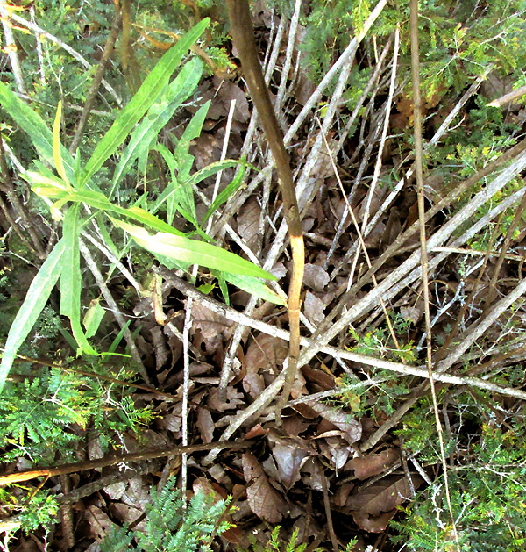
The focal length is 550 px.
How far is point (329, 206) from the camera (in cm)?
73.0
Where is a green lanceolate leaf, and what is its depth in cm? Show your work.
Position in the image: (140, 102)
Endpoints: (79, 182), (207, 17)
Span in pixels = √((207 - 79)² + (182 - 17)²) = 209 px
Physical span ≈ 15.0 cm
Distance from the camera = focal length · physical span / span in pixels = 550 · 15.0 / 209 = 39.5 cm
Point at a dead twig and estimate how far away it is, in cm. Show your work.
Position in the image: (95, 85)
Endpoints: (73, 154), (118, 15)
Span in pixels = √((118 - 73)² + (154 - 15)²) = 146 px
Physical span ≈ 14.8 cm
Distance from the camera = focal length · physical span / span in pixels = 550 · 14.8 / 146 = 55.8 cm
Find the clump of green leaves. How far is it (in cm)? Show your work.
Position in the image: (172, 525)
Endpoints: (100, 544), (226, 509)
Span in pixels = √((226 - 100)² + (544 - 509)²) = 131 px
Physical span ≈ 13.3 cm
Distance from the camera = focal length · physical span / span in pixels = 550 · 13.3 / 131 = 55.8 cm
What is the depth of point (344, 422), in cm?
65.4
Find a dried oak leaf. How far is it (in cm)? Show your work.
Position in the image: (382, 495)
Endpoints: (345, 507), (422, 480)
Span in pixels = √((422 - 345)² + (507 - 480)²) = 82 px
Physical span ≈ 9.6 cm
Distance from the camera = focal length · physical span / span in pixels = 550 · 9.6 / 82 = 64.4 cm
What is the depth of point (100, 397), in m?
0.597
